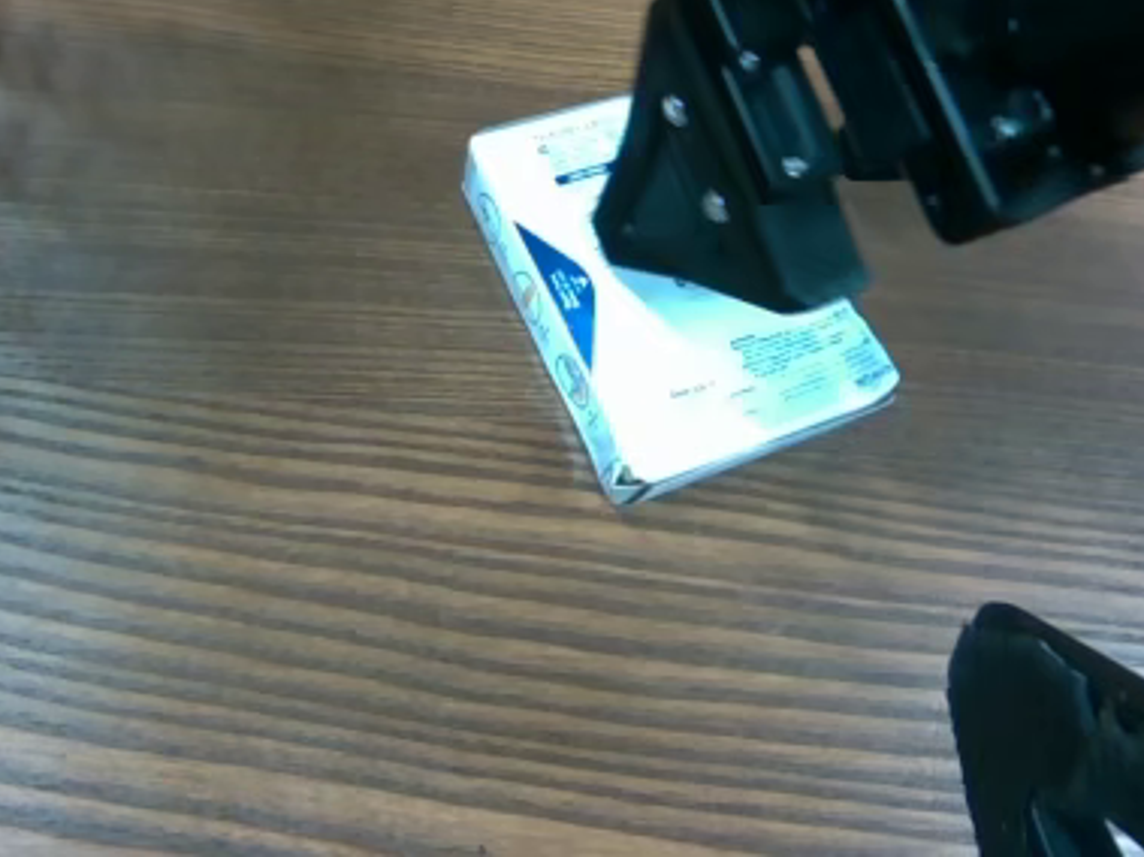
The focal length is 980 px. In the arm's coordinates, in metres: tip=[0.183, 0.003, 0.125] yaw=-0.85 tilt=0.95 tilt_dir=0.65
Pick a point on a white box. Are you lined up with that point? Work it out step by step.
White box: at (704, 378)
Spot straight below the gripper: (385, 763)
Error right in the image ~ 0.075 m
Error up in the image ~ 0.088 m
Image right, in the arm's axes = (cos(yaw), sin(yaw)) = (cos(-0.85), sin(-0.85)) = (0.660, -0.751)
Image up, in the arm's axes = (-sin(yaw), cos(yaw)) = (0.751, 0.660)
Move = error right * image right + error up * image up = 0.075 * (0.660, -0.751) + 0.088 * (0.751, 0.660) = (0.116, 0.002) m
New position = tip + move = (0.183, 0.003) + (0.116, 0.002) = (0.299, 0.005) m
Distance to move = sqrt(0.116**2 + 0.002**2) = 0.116 m
Lined up (within 0.02 m)? 0.116 >= 0.02, so no
